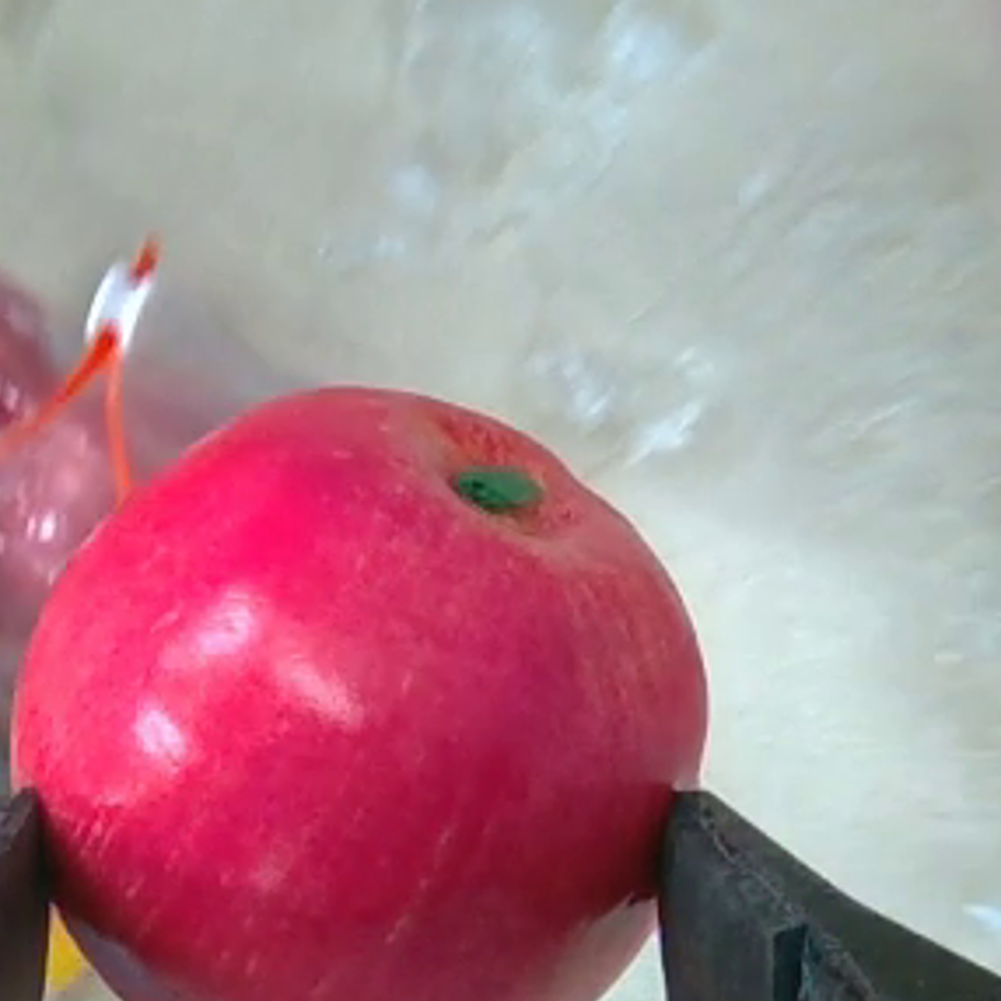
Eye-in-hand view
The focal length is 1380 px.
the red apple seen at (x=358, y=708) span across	0.071 m
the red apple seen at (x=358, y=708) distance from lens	0.124 m
